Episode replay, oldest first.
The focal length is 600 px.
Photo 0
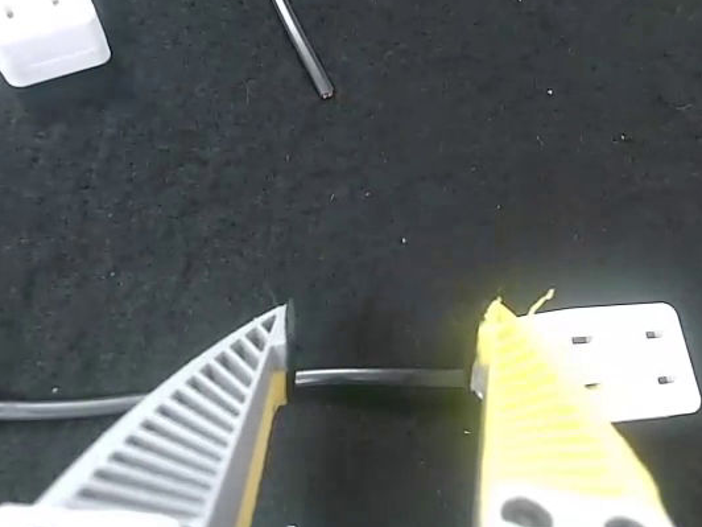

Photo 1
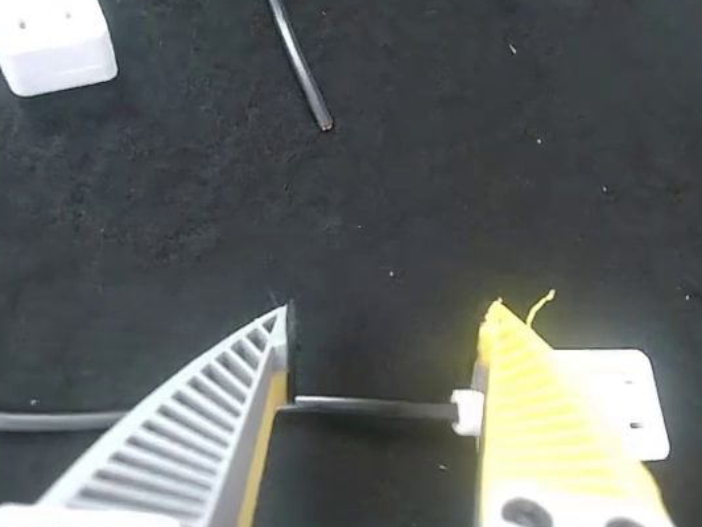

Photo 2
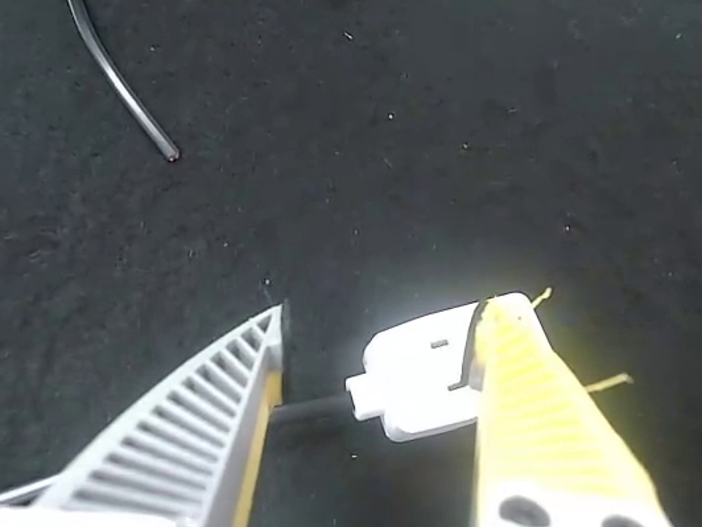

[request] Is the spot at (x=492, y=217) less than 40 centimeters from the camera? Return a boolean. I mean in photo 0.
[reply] True
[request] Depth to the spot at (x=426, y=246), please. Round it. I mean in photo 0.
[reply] ~18 centimeters.
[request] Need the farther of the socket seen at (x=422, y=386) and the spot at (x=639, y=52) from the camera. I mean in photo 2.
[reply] The spot at (x=639, y=52).
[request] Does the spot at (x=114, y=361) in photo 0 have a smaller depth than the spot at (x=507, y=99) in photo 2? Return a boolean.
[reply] True
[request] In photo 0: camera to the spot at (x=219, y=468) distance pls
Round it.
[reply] ~8 centimeters.
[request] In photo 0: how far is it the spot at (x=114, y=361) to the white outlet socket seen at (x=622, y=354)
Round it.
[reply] ~13 centimeters.
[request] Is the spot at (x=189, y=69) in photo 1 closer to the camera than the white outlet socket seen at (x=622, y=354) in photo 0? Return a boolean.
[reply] False
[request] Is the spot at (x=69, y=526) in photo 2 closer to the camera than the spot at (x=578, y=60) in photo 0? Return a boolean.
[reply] True
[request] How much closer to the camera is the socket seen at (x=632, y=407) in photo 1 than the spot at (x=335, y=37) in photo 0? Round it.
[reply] 4 centimeters.
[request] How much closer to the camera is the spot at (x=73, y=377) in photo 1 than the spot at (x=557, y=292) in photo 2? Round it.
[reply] 4 centimeters.
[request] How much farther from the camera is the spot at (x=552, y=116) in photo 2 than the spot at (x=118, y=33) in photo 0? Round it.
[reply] 3 centimeters.
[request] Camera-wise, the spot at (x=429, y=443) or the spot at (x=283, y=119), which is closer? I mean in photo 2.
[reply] The spot at (x=429, y=443).
